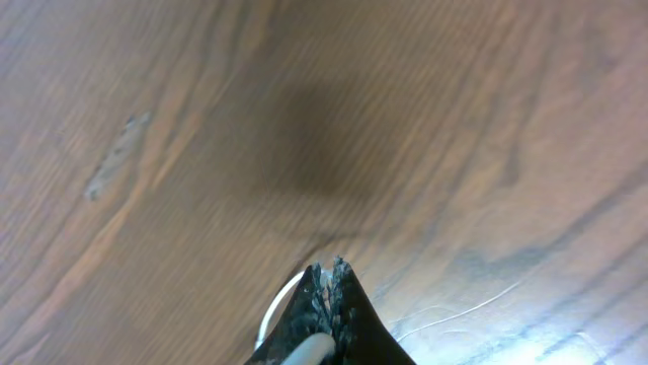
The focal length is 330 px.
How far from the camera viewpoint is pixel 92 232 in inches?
9.82

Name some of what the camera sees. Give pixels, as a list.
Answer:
- white cable (270,312)

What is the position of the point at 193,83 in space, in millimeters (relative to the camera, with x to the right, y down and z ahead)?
(-92, -71, 238)

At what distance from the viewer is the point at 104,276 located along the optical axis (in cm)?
24.3

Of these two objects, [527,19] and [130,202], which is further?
[130,202]

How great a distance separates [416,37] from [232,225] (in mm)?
167

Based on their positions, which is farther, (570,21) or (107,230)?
(107,230)

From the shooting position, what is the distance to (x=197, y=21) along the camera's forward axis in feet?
0.795

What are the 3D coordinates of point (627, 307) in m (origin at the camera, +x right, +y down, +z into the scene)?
(0.150, 0.062, 0.159)

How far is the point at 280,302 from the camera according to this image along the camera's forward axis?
20.5 centimetres

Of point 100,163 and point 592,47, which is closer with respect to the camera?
point 592,47

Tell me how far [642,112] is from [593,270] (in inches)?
3.30

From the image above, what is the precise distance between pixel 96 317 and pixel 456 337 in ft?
0.816

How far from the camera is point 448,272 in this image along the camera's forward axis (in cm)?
18.2

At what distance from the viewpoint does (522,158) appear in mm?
177

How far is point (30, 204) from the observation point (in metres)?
0.269

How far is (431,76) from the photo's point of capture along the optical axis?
0.194m

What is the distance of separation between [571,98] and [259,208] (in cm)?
18.9
